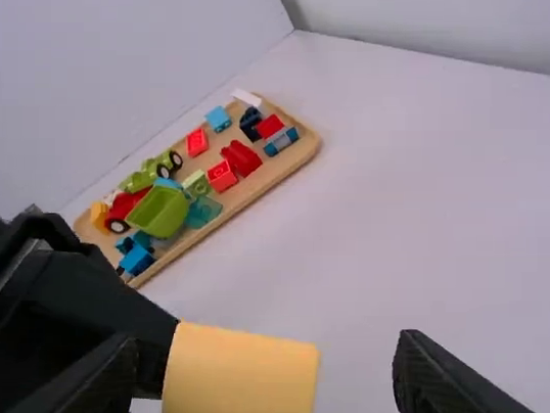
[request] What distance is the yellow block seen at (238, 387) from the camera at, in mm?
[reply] It's roughly 78 mm from the lens.
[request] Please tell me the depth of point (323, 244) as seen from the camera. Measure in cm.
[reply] Around 37.7 cm.
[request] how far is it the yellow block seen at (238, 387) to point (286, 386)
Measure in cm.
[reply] roughly 0.9 cm
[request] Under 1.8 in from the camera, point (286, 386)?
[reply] No
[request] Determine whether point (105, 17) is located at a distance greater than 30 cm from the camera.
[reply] Yes
